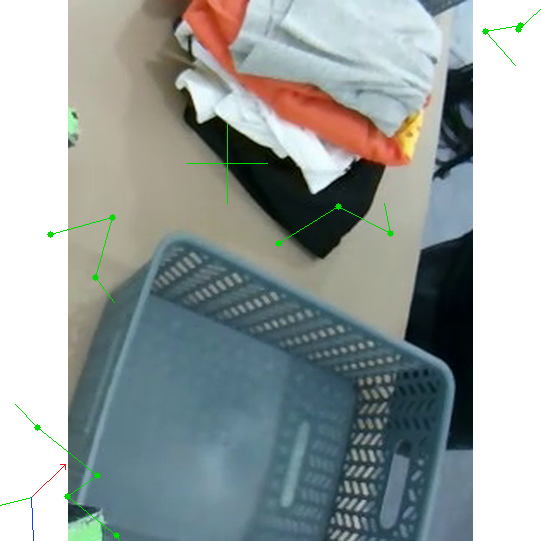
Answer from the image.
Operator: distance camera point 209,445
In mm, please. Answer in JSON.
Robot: {"result_mm": 541}
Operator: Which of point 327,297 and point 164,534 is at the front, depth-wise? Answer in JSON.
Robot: {"result": "point 164,534"}
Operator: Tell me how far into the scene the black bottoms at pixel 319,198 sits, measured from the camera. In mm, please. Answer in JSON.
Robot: {"result_mm": 624}
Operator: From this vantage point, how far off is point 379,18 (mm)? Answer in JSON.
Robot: {"result_mm": 539}
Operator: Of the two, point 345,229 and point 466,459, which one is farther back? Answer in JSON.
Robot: {"result": "point 466,459"}
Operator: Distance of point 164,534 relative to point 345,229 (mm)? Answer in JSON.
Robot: {"result_mm": 346}
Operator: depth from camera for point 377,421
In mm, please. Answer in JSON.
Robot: {"result_mm": 599}
